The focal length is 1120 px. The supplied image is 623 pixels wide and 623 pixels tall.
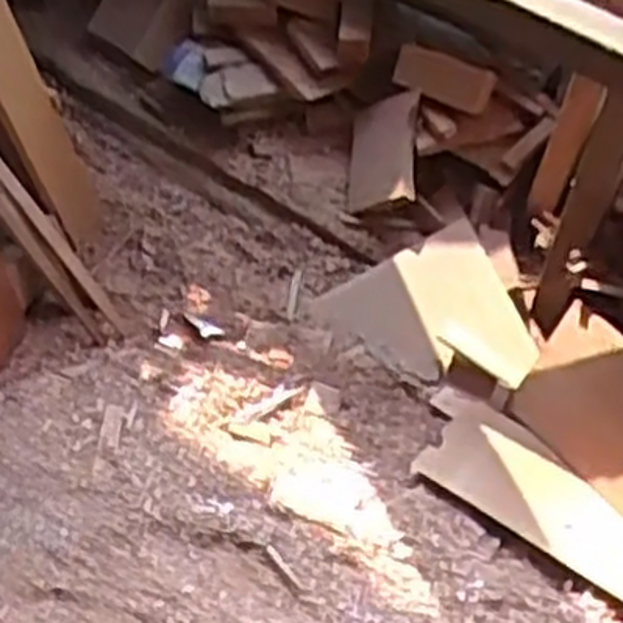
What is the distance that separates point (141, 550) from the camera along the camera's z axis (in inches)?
57.24

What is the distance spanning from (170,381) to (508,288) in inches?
20.77

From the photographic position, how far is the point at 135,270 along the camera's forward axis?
191.5 cm

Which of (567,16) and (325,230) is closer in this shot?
(567,16)

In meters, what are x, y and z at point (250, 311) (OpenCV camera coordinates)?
(-0.100, 0.001, 1.835)

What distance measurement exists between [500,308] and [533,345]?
0.280ft

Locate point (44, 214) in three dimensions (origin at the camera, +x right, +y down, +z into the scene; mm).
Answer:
(-422, -152, 1770)

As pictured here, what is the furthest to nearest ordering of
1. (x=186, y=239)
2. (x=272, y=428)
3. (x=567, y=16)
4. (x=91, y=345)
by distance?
(x=186, y=239), (x=91, y=345), (x=272, y=428), (x=567, y=16)

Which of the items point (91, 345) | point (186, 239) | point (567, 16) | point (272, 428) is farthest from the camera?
point (186, 239)

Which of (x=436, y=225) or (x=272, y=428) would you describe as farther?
(x=436, y=225)

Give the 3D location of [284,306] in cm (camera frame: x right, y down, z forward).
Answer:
(-4.4, -0.6, 182.0)

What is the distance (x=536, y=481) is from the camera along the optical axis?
1.50 m

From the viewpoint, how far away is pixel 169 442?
1603mm

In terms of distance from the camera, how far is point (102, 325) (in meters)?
1.81

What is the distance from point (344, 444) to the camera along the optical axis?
1577 mm

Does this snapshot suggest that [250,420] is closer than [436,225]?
Yes

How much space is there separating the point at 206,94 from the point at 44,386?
672mm

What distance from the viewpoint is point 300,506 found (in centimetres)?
149.9

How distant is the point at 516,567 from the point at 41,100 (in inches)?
40.24

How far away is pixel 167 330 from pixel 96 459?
0.30 meters

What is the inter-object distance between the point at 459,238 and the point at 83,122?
823 millimetres

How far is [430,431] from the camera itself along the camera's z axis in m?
1.59

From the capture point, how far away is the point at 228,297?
1.86 m
